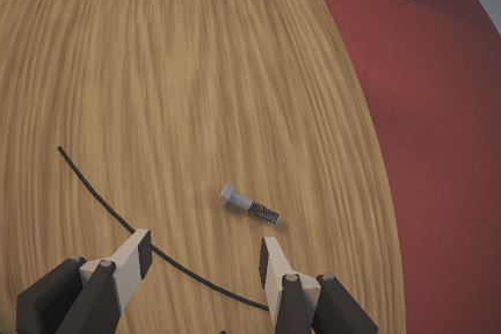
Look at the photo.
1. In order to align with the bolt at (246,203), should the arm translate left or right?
Right
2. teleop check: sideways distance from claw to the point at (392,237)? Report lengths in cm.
Right 20.5 cm
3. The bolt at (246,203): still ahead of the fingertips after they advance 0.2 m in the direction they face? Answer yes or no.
No
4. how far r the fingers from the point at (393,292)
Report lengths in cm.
26.2 cm
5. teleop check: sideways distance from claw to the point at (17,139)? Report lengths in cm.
Left 22.0 cm
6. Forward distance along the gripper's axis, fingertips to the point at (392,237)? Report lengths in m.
0.121 m
